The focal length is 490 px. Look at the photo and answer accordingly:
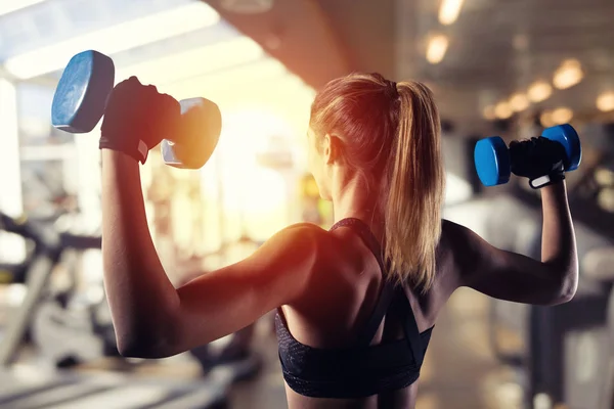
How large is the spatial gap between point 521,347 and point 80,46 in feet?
9.06

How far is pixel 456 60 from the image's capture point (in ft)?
13.3

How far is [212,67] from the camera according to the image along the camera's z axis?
12.0 ft

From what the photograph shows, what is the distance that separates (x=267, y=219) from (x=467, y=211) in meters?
2.03

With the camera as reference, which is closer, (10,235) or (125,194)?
(125,194)

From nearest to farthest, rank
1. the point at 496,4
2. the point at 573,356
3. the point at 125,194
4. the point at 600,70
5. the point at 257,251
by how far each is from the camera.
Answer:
the point at 125,194 → the point at 257,251 → the point at 573,356 → the point at 496,4 → the point at 600,70

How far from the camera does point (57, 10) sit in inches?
77.1

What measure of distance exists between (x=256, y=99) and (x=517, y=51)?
2043 mm

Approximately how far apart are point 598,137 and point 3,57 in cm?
282

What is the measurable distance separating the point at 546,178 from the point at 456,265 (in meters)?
0.25

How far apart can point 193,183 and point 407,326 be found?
3.17 metres

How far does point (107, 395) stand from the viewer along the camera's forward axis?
8.55ft

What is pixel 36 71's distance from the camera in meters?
1.62

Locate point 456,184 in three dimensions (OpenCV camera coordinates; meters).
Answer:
(0.64, -0.08, 2.08)

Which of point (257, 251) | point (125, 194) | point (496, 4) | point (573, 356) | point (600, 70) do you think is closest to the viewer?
point (125, 194)

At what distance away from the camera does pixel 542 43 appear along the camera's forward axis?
11.7ft

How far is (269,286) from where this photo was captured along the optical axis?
640 millimetres

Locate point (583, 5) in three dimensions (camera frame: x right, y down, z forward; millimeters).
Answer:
(1640, -1179, 2900)

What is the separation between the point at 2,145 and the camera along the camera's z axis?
97.3 inches

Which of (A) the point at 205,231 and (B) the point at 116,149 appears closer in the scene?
(B) the point at 116,149

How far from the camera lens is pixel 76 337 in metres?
2.99

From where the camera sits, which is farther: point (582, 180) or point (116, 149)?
point (582, 180)

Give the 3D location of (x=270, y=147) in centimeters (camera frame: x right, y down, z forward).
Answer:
(-27, -42, 361)
